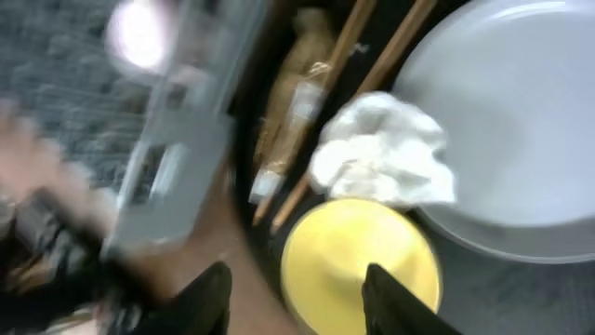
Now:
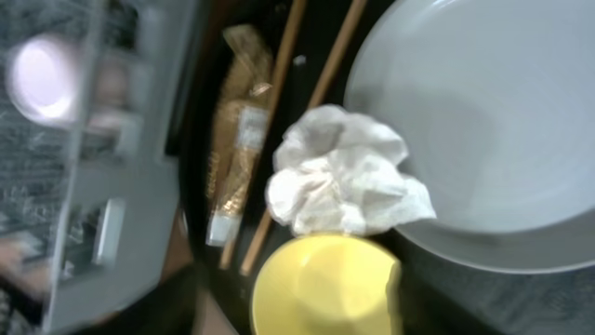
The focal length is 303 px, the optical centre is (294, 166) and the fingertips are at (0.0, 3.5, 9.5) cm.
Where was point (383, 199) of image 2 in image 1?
[414, 179]
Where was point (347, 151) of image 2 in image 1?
[392, 133]
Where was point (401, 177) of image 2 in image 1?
[435, 162]
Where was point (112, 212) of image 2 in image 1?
[173, 154]
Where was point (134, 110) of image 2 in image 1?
[205, 68]
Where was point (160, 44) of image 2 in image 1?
[238, 11]
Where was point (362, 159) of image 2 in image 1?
[403, 142]
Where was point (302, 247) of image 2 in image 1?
[339, 208]
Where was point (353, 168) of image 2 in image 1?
[395, 149]
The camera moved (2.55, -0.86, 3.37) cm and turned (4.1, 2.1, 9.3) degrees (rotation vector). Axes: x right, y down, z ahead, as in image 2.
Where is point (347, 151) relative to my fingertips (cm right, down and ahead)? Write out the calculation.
In image 1: (392, 133)
Lens distortion: small
Corrected for the turn = (392, 133) rotated by (-4.1, -2.1, -9.3) degrees = (375, 141)
Shift in x = 375 − 347 = 28 px
Pixels from centre = 375 − 294 = 81 px
Depth = (focal length × move right − pixels from centre × move ahead) / shift = (303 × 2.55 − 81 × 3.37) / 28 = (772.65 − 272.97) / 28 = 499.68 / 28 = 17.8 cm
Right of the camera = (x − centre x) × depth / focal length = (347 − 294) × 17.8 / 303 = 3.1 cm
Down from the camera = (y − centre y) × depth / focal length = (151 − 166) × 17.8 / 303 = -0.9 cm
Offset = (right, down, depth) − fingertips = (3.1, -0.9, 17.8) − (0.0, 3.5, 9.5) = (3.1, -4.4, 8.3) cm
Is that point where the fingertips would close? no
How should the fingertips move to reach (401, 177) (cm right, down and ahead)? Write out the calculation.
In image 1: (435, 162)
Lens distortion: small
Corrected for the turn = (435, 162) rotated by (-4.1, -2.1, -9.3) degrees = (421, 162)
Shift in x = 421 − 401 = 20 px
Pixels from centre = 421 − 294 = 127 px
Depth = (focal length × move right − pixels from centre × move ahead) / shift = (303 × 2.55 − 127 × 3.37) / 20 = (772.65 − 427.99) / 20 = 344.66 / 20 = 17.2 cm
Right of the camera = (x − centre x) × depth / focal length = (401 − 294) × 17.2 / 303 = 6.1 cm
Down from the camera = (y − centre y) × depth / focal length = (177 − 166) × 17.2 / 303 = 0.6 cm
Offset = (right, down, depth) − fingertips = (6.1, 0.6, 17.2) − (0.0, 3.5, 9.5) = (6.1, -2.9, 7.7) cm
Is that point where the fingertips would close? no
